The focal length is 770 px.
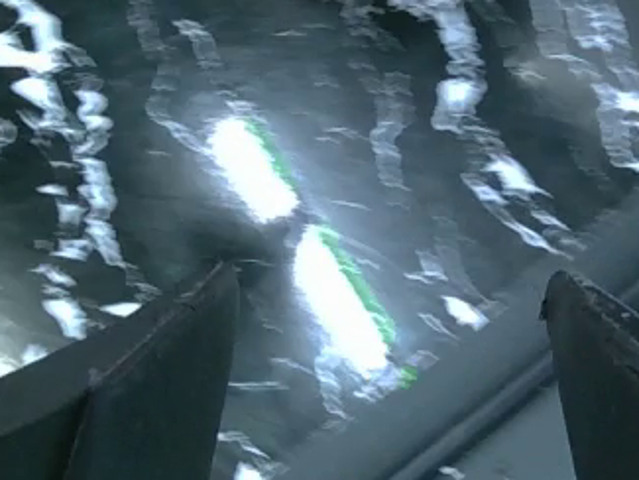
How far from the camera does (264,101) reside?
0.908 feet

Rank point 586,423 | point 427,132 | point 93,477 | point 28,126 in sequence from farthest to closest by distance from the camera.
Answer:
point 427,132, point 28,126, point 586,423, point 93,477

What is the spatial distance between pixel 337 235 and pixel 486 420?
0.316 feet

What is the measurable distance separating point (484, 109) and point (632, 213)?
0.264ft

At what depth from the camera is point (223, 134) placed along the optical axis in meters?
0.275

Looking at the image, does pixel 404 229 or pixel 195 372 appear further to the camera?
pixel 404 229

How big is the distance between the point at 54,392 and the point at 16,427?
0.013m

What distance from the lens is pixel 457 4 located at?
11.38 inches

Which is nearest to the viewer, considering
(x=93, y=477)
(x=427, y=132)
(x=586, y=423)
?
(x=93, y=477)

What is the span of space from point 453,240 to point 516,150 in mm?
45

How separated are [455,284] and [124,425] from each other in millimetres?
214

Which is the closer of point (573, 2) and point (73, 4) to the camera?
point (73, 4)

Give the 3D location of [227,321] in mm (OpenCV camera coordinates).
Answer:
(-17, 15, 149)

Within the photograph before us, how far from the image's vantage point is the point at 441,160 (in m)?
0.292

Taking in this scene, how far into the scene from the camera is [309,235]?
11.16 inches

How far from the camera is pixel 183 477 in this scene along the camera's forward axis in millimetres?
123

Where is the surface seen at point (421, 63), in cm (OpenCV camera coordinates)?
(3.9, -6.7, 28.8)

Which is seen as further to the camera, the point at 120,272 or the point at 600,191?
the point at 600,191

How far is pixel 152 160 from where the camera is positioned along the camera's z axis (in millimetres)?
270

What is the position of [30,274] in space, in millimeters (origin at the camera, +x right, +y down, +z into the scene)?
(-95, 11, 265)

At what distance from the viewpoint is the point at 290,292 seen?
0.284 meters

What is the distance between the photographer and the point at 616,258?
0.313 meters

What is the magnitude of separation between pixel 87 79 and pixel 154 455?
0.608 feet
